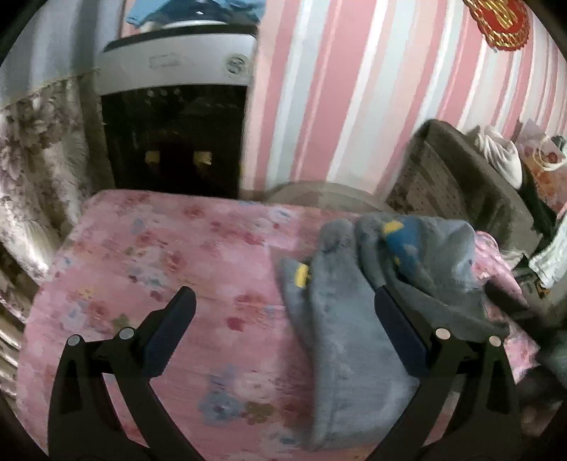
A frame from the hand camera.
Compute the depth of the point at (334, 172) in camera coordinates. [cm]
85.1 cm.
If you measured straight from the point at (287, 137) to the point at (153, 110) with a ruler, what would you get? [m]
Roughly 0.493 m.
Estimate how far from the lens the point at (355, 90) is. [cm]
I'd say 61.4 cm.
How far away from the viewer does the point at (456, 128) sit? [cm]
67.0 cm, roughly.
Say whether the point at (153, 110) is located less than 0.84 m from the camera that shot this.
Yes
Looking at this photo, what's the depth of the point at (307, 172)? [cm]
The point at (307, 172) sits about 85.0 cm away.
